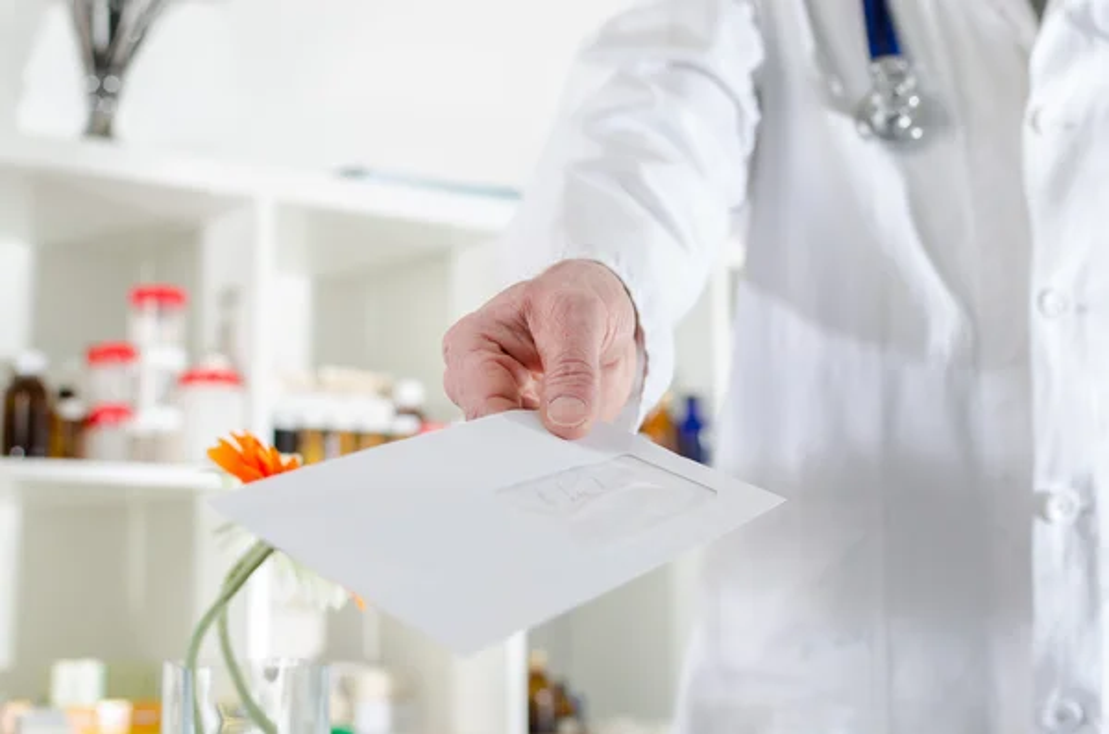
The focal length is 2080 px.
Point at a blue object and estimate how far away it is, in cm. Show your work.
Location: (694, 431)
Endpoints: (692, 396), (695, 461)
Apparent span = √((695 - 692)² + (461 - 396)²) = 65 px
Real span ≈ 7.6 cm
Distance = focal length · real span / apparent span = 2080 · 7.6 / 65 = 243.2 cm
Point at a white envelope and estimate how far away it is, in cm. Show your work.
Location: (496, 524)
Endpoints: (230, 518), (779, 501)
Apparent span = √((779 - 230)² + (518 - 501)²) = 549 px
Real span ≈ 21.6 cm
Distance = focal length · real span / apparent span = 2080 · 21.6 / 549 = 81.8 cm
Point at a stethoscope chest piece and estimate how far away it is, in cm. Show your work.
Location: (893, 102)
Endpoints: (889, 56), (895, 141)
Apparent span = √((895 - 889)² + (141 - 56)²) = 85 px
Real span ≈ 4.8 cm
Distance = focal length · real span / apparent span = 2080 · 4.8 / 85 = 117.5 cm
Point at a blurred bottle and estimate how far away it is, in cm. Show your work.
Location: (67, 426)
Endpoints: (67, 457), (69, 389)
Apparent span = √((69 - 67)² + (457 - 389)²) = 68 px
Real span ≈ 6.7 cm
Distance = focal length · real span / apparent span = 2080 · 6.7 / 68 = 204.9 cm
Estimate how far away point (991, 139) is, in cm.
117.9
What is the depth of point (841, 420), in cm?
117.7
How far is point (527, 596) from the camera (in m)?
0.776
